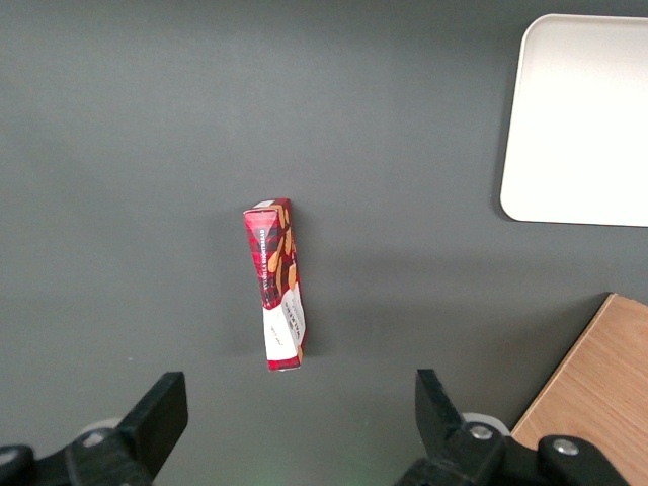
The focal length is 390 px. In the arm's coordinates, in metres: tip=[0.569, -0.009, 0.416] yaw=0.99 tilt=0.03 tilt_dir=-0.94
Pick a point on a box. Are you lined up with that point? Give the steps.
Box: pixel (268, 220)
Going straight down, the gripper lands at: (319, 229)
Offset right in the image ≈ -0.057 m
Offset up in the image ≈ 0.026 m
Image right, in the arm's axes = (cos(yaw), sin(yaw)) = (cos(0.99), sin(0.99)) = (0.549, 0.836)
Image up, in the arm's axes = (-sin(yaw), cos(yaw)) = (-0.836, 0.549)
Move = offset right × image right + offset up × image up = -0.057 × (0.549, 0.836) + 0.026 × (-0.836, 0.549) = (-0.053, -0.033) m
Goal = tip + move = (0.569, -0.009) + (-0.053, -0.033) = (0.516, -0.042) m
Length of the move = √((-0.053)² + (-0.033)²) = 0.062 m
Lined up (within 0.02 m)? 0.062 ≥ 0.02, so no
